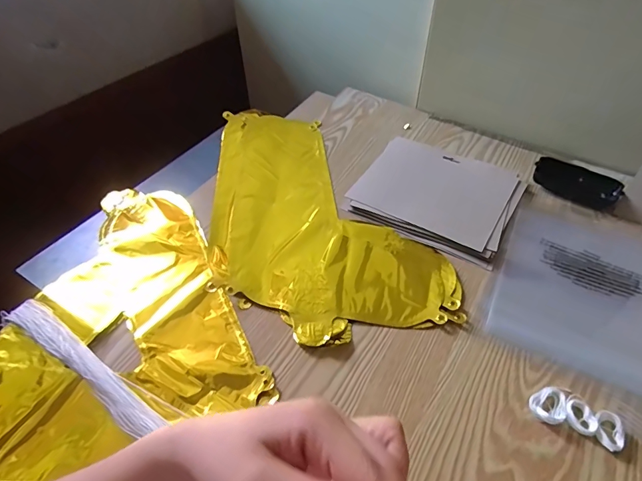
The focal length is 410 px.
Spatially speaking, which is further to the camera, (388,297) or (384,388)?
(388,297)

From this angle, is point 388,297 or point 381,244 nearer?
point 388,297

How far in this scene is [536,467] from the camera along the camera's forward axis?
348 millimetres

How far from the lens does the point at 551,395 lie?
1.271 feet

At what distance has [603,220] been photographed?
1.838 feet

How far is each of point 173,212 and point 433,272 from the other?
13.82 inches

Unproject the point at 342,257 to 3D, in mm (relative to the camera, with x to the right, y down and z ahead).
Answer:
(26, 21, 508)

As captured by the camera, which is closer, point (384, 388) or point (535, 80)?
point (384, 388)

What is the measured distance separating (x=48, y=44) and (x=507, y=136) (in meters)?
0.862

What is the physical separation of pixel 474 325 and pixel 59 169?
0.888 meters

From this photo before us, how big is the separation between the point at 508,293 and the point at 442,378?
13.9 cm

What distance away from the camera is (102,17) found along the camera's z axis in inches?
34.46

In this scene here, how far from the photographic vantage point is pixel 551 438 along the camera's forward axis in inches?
14.32

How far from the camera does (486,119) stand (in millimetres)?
712

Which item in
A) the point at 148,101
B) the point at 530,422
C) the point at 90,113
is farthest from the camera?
the point at 148,101

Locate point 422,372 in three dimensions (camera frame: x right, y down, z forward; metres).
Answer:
(0.101, 0.131, 0.407)

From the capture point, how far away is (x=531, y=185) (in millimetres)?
600

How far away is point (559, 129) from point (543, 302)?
363mm

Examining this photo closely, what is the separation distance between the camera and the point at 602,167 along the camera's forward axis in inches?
25.79

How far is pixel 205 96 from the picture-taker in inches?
49.30

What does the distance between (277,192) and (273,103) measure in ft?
2.112

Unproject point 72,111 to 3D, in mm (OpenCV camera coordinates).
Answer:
(-522, -270, 856)

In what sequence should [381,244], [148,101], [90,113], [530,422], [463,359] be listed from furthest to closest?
1. [148,101]
2. [90,113]
3. [381,244]
4. [463,359]
5. [530,422]
